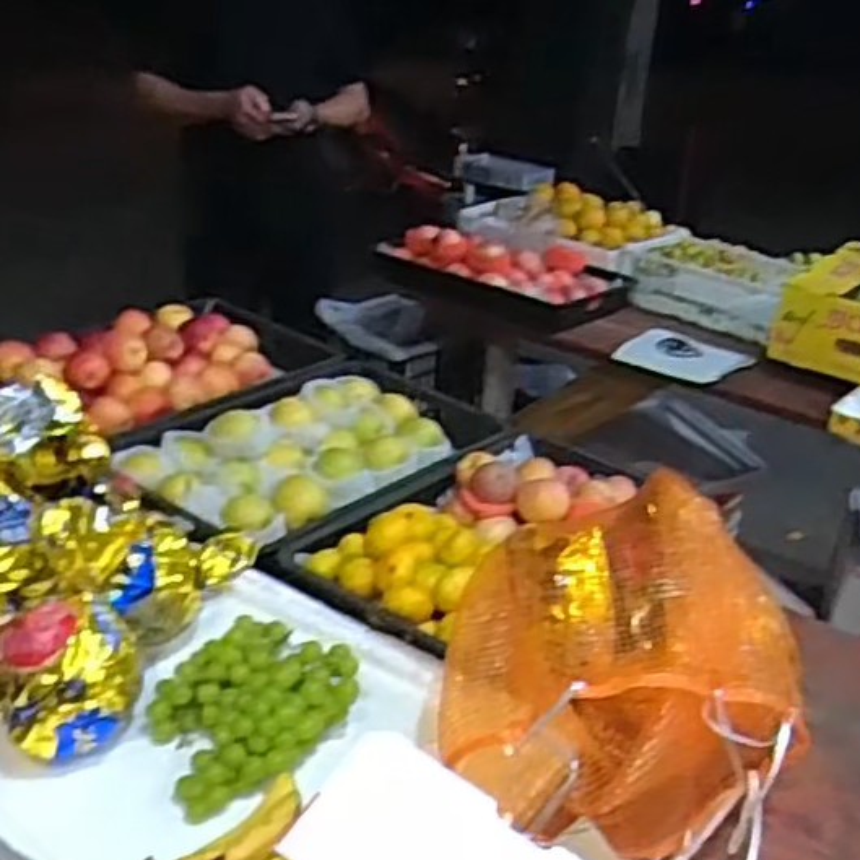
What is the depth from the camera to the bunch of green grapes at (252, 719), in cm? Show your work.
Edges: (174, 795), (357, 658)
Physical size across the view ≈ 23.8 cm
Apparent size = √((357 - 174)² + (795 - 658)²) = 229 px
Focal length ≈ 1040 px
Depth = focal length × physical size / apparent size = 1040 × 23.8 / 229 = 108.1 cm
